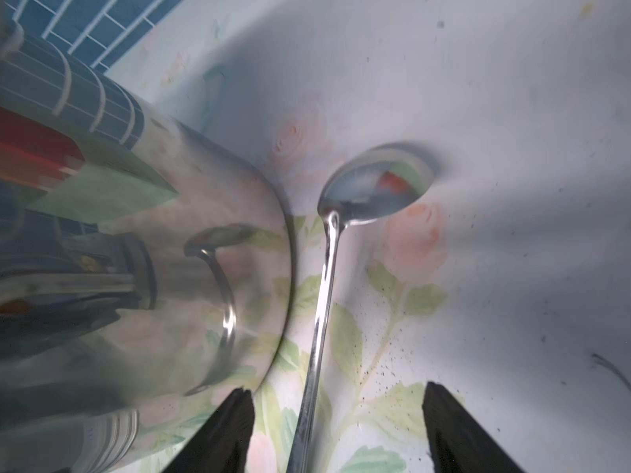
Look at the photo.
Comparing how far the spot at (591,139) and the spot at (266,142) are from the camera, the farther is the spot at (266,142).
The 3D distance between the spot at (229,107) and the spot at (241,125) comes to 0.042 m.
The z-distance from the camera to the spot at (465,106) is 0.169 m.
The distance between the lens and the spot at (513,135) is 0.150 m.
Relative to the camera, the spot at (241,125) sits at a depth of 0.309 m.
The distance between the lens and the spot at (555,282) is 0.124 m.
